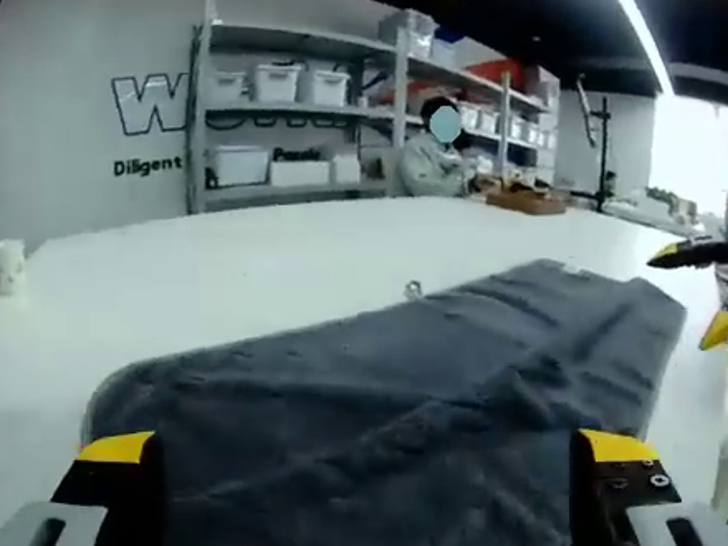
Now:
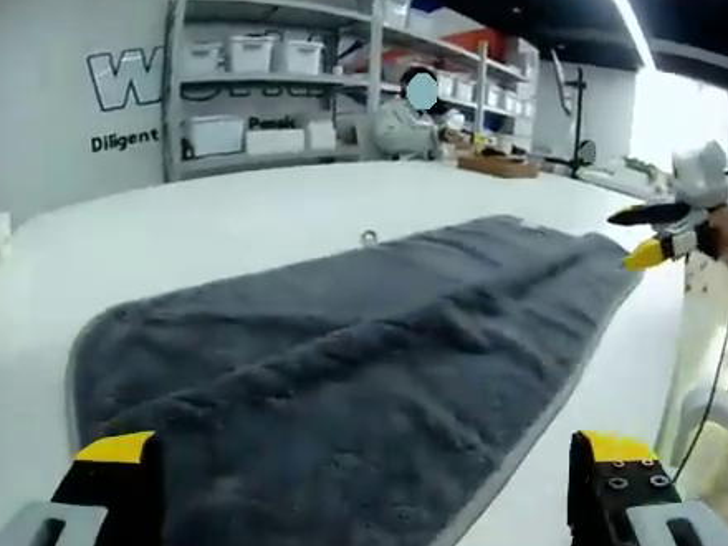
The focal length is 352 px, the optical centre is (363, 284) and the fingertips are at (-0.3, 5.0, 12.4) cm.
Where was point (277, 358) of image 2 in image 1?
[337, 450]
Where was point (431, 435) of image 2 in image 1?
[506, 530]
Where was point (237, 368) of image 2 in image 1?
[288, 458]
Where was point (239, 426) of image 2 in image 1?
[295, 528]
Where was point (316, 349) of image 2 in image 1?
[382, 440]
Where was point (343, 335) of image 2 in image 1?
[410, 420]
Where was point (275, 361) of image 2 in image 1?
[336, 455]
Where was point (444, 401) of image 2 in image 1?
[516, 488]
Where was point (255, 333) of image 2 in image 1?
[304, 411]
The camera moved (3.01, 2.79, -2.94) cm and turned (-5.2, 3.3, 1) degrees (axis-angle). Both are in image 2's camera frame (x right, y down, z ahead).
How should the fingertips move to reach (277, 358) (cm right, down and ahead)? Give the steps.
Match in image 1: (337, 450)
Lens distortion: too large to triangulate
Depth ≈ 22.4 cm
Right of the camera ≈ -5.7 cm
Down from the camera ≈ 4.8 cm
From the fingertips = (right, down, depth) - fingertips = (-5.7, 4.8, 22.4) - (-0.3, 5.0, 12.4) = (-5.4, -0.2, 10.0) cm
Would closing now pinch that exact spot? no
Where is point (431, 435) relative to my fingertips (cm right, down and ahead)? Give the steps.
Match in image 1: (506, 530)
Lens distortion: too large to triangulate
Depth ≈ 17.9 cm
Right of the camera ≈ 3.7 cm
Down from the camera ≈ 8.3 cm
From the fingertips = (right, down, depth) - fingertips = (3.7, 8.3, 17.9) - (-0.3, 5.0, 12.4) = (4.0, 3.3, 5.5) cm
Would closing now pinch that exact spot? no
